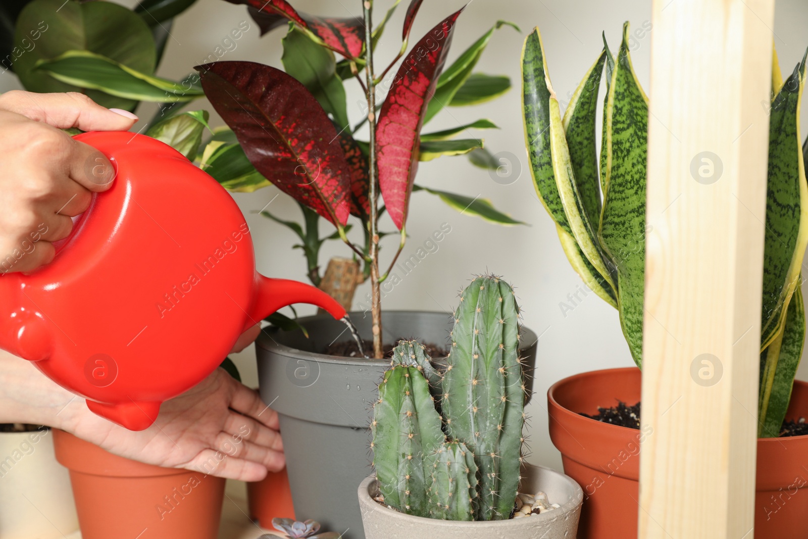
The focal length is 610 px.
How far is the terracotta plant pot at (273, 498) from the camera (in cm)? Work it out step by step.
Edges: (265, 477), (275, 530)
Physical size ≈ 6.6 cm
Apparent size = sqrt((275 - 265)^2 + (530 - 477)^2) = 54 px
Depth = focal length * physical size / apparent size = 610 * 6.6 / 54 = 74.6 cm
